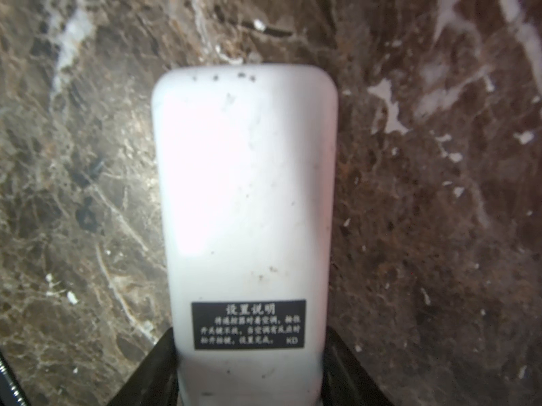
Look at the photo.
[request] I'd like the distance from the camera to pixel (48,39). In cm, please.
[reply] about 7.1 centimeters
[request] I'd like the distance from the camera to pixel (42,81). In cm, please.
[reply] about 7.2 centimeters
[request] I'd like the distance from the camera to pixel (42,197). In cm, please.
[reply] about 7.8 centimeters
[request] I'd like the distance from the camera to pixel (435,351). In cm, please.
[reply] about 10.4 centimeters
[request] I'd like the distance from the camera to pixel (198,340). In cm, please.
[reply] about 6.8 centimeters
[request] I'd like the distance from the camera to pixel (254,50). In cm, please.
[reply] about 7.8 centimeters
